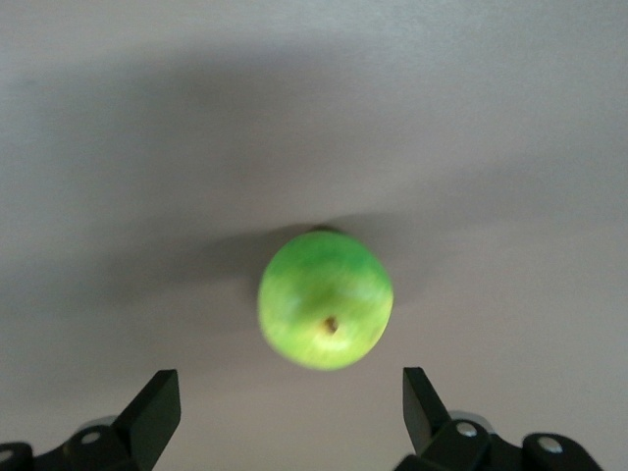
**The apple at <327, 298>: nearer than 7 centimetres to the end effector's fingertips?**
Yep

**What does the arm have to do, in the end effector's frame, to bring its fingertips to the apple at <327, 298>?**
1.7 centimetres right, then 2.0 centimetres up, then 4.8 centimetres forward

